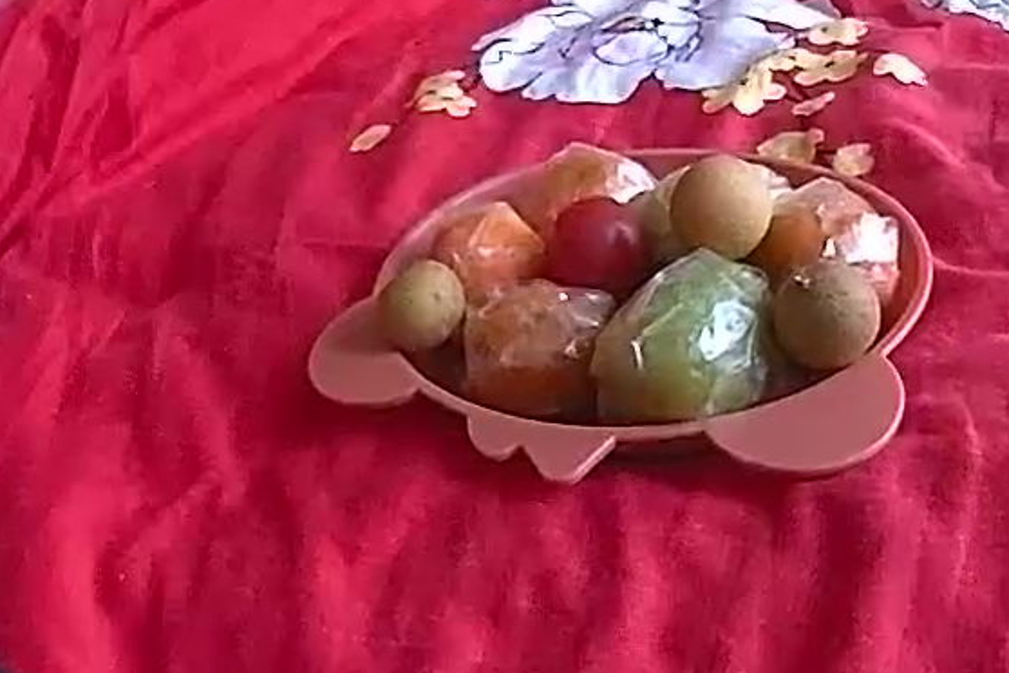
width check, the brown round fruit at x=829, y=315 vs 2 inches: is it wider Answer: No.
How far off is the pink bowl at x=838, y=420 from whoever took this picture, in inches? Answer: 9.8 inches.
